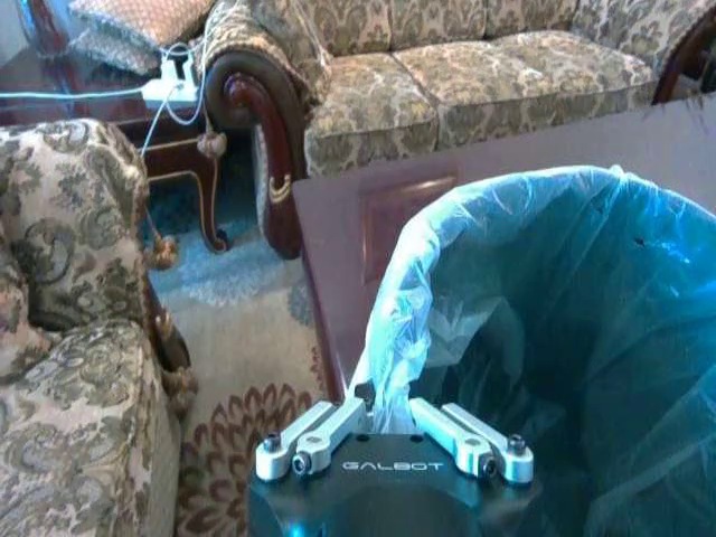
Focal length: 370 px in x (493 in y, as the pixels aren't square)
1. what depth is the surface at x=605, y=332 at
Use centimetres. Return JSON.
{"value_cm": 25.0}
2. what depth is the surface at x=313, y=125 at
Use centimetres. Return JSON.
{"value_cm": 132.7}
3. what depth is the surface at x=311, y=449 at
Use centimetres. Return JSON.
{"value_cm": 12.7}
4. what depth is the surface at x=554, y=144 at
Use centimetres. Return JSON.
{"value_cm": 105.6}
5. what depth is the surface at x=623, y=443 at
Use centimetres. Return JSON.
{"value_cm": 25.1}
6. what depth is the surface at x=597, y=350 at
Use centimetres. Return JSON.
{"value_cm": 25.6}
